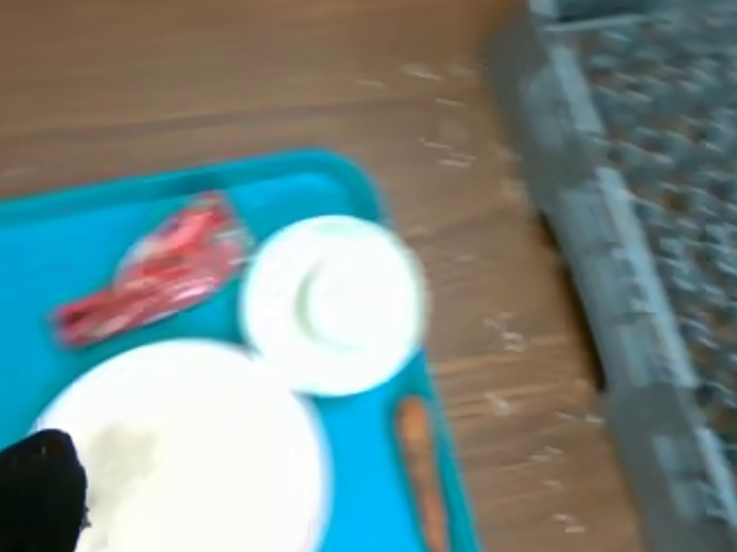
Operator: I need to know whether the white bowl @ (207, 533) is less than 21 cm from the hand's fingertips. Answer yes or no.
Robot: no
Operator: Sideways, where's the red foil wrapper compared to the fingertips, in cm? A rough figure will do. Count right as positive.
Robot: -16
Operator: Looking at this photo, what's the depth of the red foil wrapper, in cm? A rough figure will do.
Robot: 47
